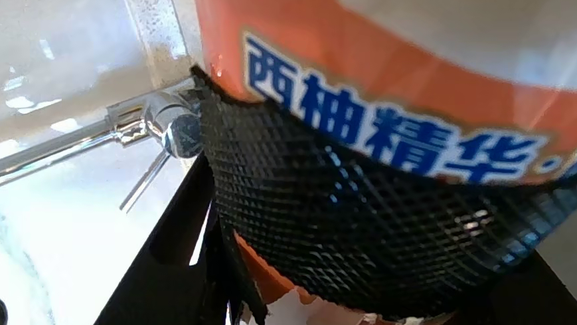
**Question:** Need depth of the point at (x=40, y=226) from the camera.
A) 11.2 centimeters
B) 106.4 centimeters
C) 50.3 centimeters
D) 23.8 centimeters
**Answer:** C)

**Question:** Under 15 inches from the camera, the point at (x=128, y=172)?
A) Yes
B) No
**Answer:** B)

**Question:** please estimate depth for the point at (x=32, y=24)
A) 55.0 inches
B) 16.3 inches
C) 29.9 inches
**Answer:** B)

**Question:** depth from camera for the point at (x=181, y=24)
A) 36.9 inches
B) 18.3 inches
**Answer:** B)

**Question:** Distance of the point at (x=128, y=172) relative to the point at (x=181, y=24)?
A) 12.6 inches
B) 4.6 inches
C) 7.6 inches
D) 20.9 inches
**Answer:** C)

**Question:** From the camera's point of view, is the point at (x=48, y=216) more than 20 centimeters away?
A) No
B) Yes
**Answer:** B)

